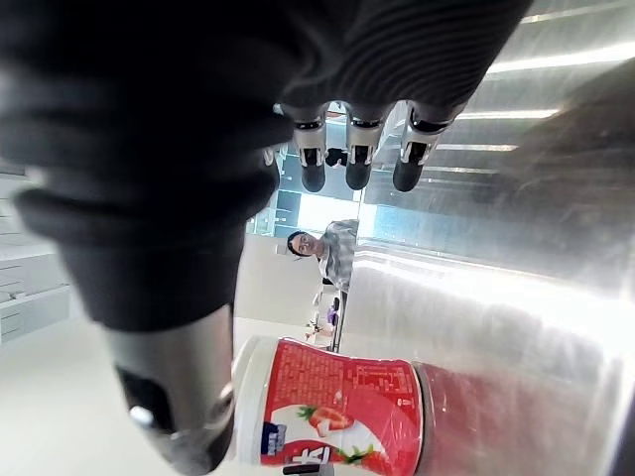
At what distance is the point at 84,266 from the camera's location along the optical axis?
0.054m

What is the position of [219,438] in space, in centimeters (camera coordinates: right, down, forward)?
(-2.5, 5.3, 8.5)

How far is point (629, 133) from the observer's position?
77mm

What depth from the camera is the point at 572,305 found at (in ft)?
0.287

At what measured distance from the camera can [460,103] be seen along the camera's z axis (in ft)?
0.311

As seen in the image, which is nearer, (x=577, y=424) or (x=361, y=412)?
(x=577, y=424)

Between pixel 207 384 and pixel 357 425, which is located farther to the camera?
pixel 357 425

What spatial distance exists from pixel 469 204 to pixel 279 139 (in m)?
0.131

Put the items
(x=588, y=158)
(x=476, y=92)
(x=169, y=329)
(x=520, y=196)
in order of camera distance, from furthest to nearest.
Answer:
1. (x=476, y=92)
2. (x=520, y=196)
3. (x=588, y=158)
4. (x=169, y=329)

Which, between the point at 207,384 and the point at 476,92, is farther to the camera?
the point at 476,92

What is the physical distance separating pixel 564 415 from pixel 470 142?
130mm

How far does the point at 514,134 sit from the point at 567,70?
2.8cm

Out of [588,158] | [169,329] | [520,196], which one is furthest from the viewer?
[520,196]

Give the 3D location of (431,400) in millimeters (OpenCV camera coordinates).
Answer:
(67, 82, 165)

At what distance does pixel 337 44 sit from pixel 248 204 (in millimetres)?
35

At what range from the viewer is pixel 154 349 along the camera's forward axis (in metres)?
0.064

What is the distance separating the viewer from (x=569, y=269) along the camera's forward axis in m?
0.091

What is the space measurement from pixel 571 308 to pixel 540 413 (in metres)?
0.034

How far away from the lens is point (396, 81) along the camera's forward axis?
0.081m

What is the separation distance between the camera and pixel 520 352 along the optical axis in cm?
10.6

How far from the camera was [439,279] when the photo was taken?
18.0 cm

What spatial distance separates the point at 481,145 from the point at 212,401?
6.32 inches

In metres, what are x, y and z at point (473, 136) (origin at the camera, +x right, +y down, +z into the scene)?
(0.087, -0.060, 0.160)
